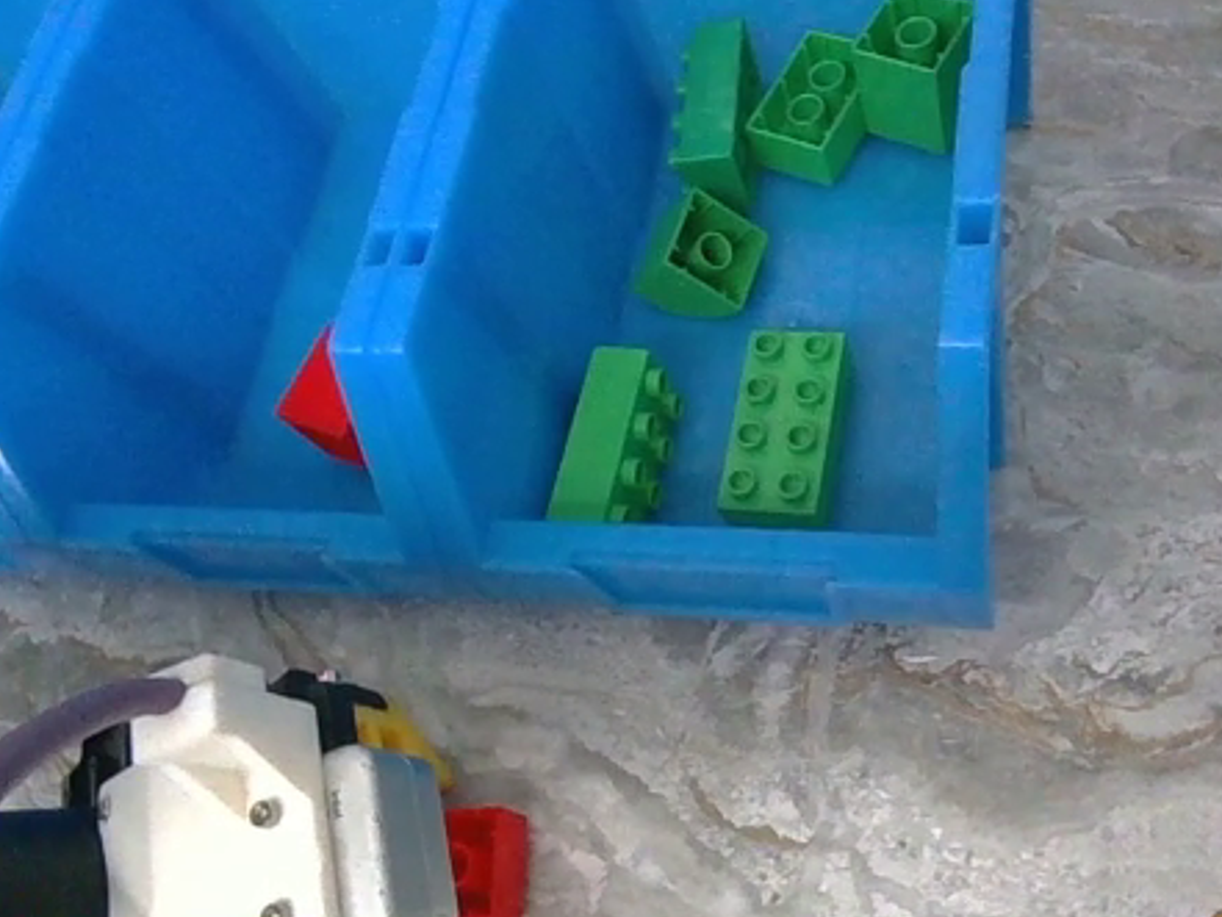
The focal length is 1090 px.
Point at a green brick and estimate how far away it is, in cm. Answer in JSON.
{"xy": [777, 483], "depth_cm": 32.5}
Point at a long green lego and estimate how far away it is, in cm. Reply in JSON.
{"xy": [913, 48], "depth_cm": 35.3}
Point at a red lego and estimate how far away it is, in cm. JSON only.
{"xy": [489, 838], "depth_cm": 31.2}
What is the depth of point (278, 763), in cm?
21.0
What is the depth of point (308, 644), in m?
0.376
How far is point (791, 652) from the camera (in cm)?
33.3
